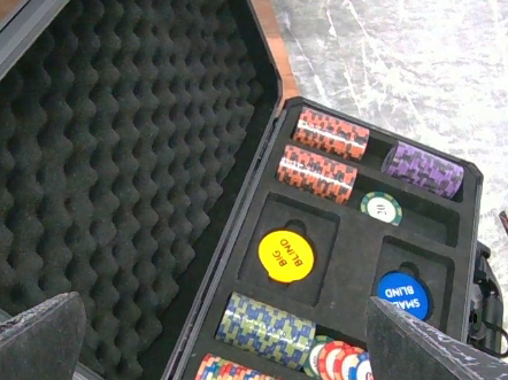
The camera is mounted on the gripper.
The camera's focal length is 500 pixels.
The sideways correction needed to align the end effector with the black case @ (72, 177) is 96 mm left.
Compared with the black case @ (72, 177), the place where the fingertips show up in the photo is lower.
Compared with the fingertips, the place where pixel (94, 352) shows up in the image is lower.
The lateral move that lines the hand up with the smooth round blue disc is 141 mm right.
